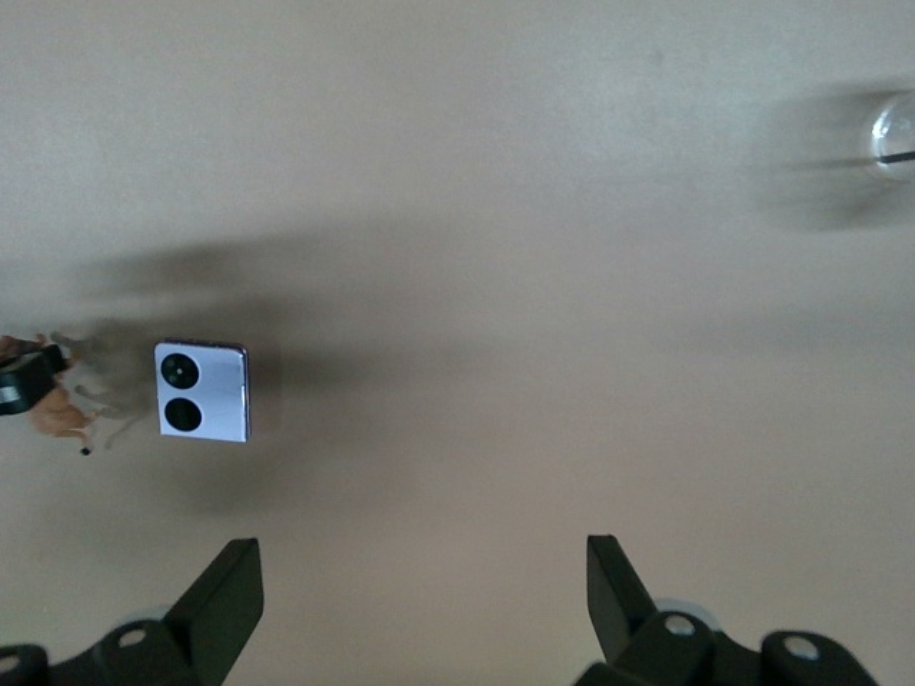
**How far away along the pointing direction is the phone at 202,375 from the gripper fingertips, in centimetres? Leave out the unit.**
30

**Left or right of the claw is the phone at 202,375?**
left

